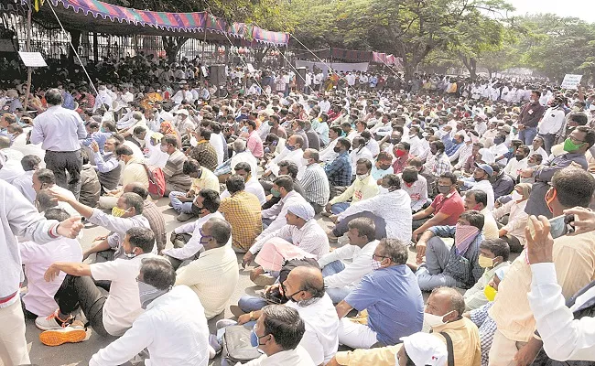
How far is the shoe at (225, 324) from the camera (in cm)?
388.2
